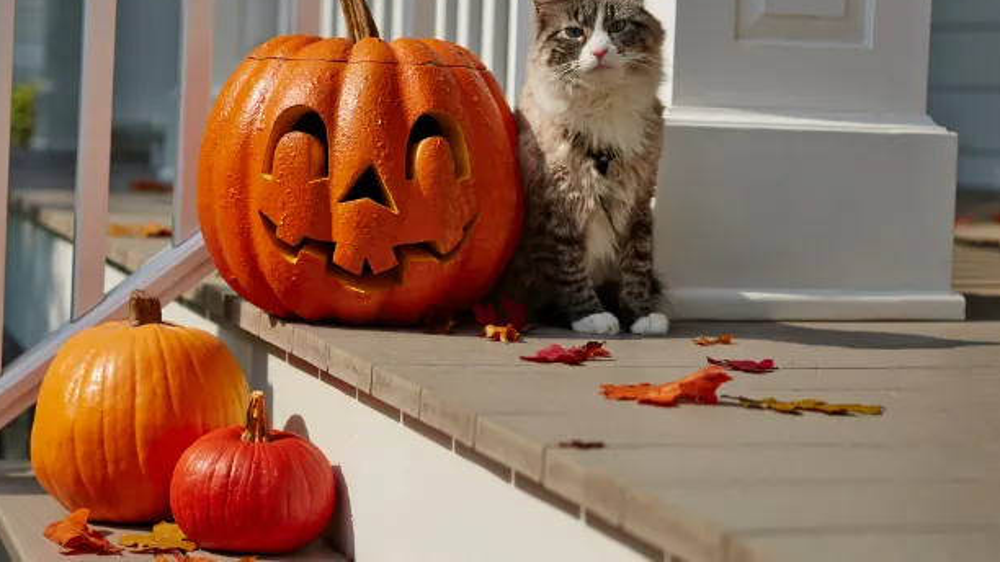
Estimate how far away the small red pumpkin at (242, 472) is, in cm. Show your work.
Opposite edges: (197, 546), (306, 438)
Physical span ≈ 18.6 cm
Apparent span = sqrt((306 - 197)^2 + (546 - 438)^2) = 153 px
Focal length ≈ 1550 px
Depth = focal length * physical span / apparent span = 1550 * 18.6 / 153 = 188.4 cm
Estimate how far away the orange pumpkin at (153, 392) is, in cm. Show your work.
Opposite edges: (204, 331), (62, 507)
Physical span ≈ 29.6 cm
Apparent span = sqrt((204 - 62)^2 + (507 - 331)^2) = 226 px
Depth = focal length * physical span / apparent span = 1550 * 29.6 / 226 = 203.0 cm
